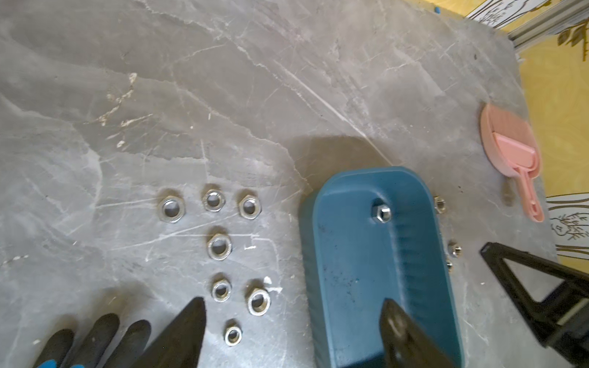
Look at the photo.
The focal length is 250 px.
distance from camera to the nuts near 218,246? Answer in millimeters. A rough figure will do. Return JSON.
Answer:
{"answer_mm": 261}
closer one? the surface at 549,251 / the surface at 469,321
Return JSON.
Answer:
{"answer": "surface at 469,321"}
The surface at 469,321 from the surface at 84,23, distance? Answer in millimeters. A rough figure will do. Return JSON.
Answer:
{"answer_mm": 608}
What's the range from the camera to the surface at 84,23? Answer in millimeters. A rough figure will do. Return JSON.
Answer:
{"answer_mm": 238}
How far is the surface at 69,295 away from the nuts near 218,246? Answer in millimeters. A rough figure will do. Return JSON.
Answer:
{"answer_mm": 126}
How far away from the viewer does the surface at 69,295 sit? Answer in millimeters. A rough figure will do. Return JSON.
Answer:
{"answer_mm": 209}
